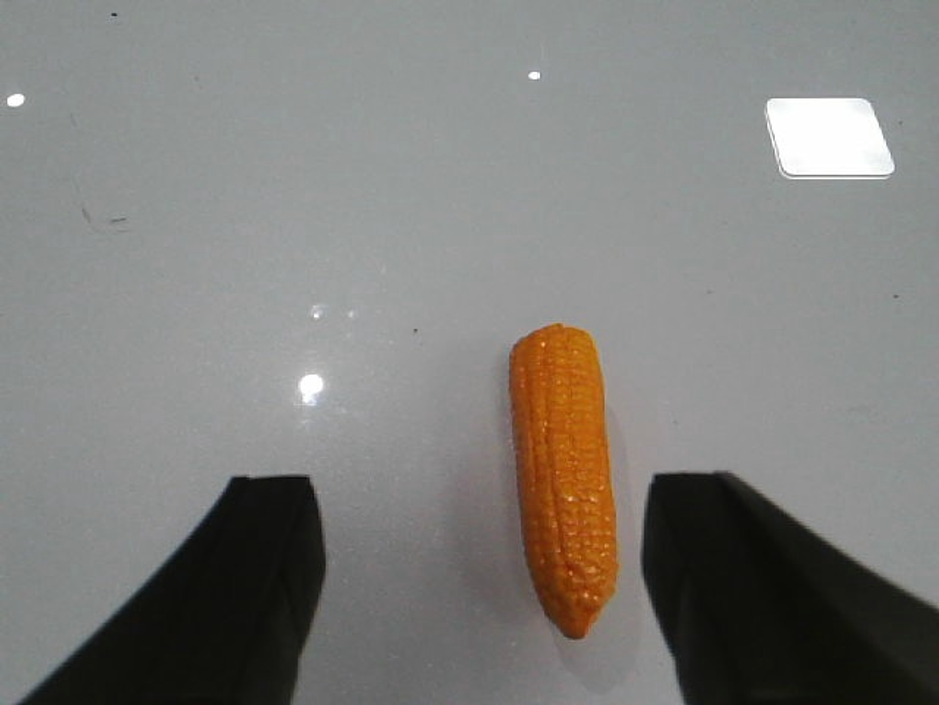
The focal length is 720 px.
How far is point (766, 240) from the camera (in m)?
0.42
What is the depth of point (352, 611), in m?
0.31
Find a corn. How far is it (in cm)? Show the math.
Location: (555, 378)
Edge pixels: (550, 326), (579, 638)
Span in pixels = sqrt((579 - 550)**2 + (638 - 326)**2) = 313 px
True span ~ 13.3 cm
Distance from the camera = focal length * true span / span in pixels = 720 * 13.3 / 313 = 30.6 cm
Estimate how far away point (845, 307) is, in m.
0.39
